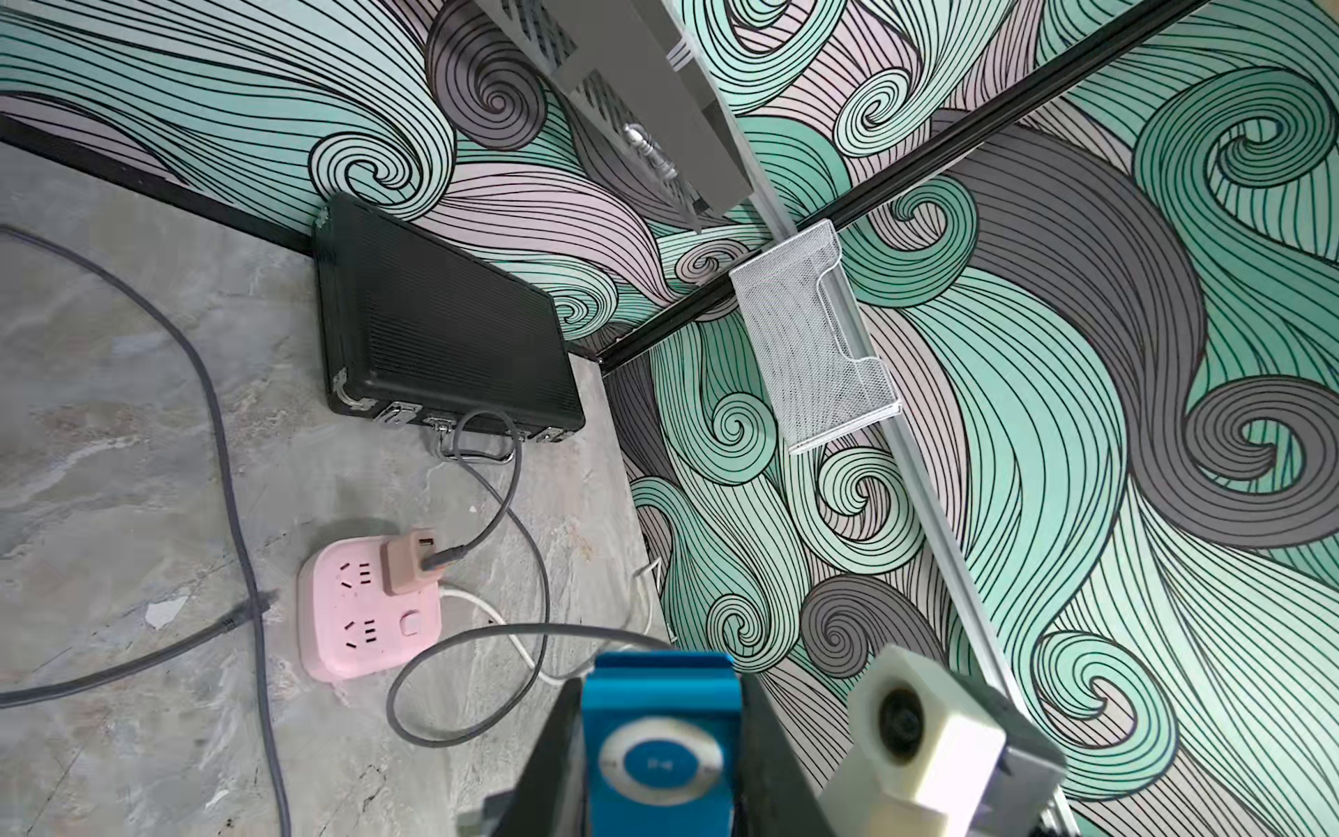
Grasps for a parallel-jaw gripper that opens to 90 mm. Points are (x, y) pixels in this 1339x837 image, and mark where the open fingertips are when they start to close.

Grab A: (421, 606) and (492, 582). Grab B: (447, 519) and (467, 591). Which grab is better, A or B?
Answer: B

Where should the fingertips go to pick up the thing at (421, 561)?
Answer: [[441, 536], [447, 578]]

